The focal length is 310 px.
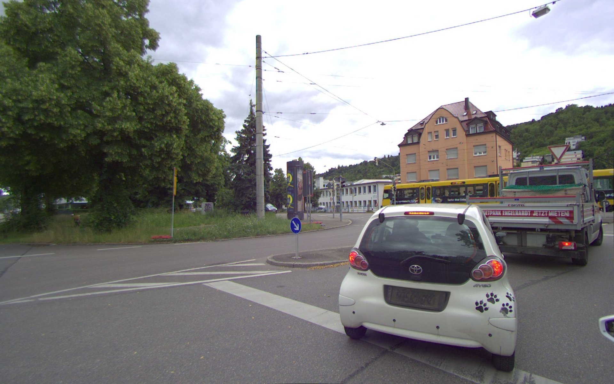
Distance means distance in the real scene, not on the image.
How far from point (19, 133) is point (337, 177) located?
18.9 metres

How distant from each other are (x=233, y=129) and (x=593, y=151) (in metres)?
32.9

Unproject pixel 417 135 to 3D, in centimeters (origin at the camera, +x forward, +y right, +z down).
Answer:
(5564, 1904, -991)

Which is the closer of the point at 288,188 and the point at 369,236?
the point at 369,236

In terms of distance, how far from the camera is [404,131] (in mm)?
56847

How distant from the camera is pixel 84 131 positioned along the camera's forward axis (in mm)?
14934

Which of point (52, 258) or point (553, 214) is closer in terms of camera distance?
point (553, 214)

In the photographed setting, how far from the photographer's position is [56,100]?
13162 millimetres

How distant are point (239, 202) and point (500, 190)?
25847mm

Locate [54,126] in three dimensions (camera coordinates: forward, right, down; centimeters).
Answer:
(1391, -1124, -288)

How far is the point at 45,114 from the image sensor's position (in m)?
13.0

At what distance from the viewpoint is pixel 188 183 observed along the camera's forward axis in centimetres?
3554

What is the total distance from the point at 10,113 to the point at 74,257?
7451 millimetres

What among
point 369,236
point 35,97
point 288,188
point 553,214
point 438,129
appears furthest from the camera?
point 438,129

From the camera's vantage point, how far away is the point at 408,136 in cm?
5678

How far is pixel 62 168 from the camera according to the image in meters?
22.4

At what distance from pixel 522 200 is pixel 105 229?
18245mm

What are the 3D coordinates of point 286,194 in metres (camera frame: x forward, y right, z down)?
(26.87, -1.99, 0.03)

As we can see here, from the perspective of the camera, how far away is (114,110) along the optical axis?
13891mm

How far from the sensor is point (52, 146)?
16.0 meters

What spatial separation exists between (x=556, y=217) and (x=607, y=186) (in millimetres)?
27146

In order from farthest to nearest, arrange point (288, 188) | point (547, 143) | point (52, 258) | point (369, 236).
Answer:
point (288, 188) > point (547, 143) > point (52, 258) > point (369, 236)

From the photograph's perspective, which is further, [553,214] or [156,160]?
[156,160]
